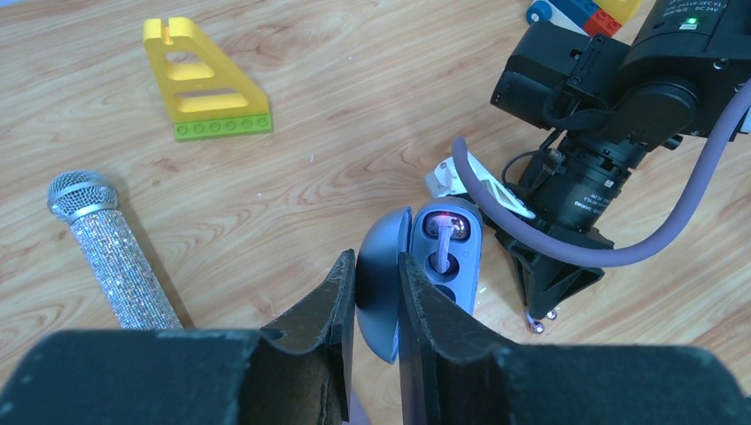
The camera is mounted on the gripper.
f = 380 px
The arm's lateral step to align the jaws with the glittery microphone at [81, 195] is 10.1 inches left.
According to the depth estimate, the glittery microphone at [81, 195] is 12.8 inches from the camera.
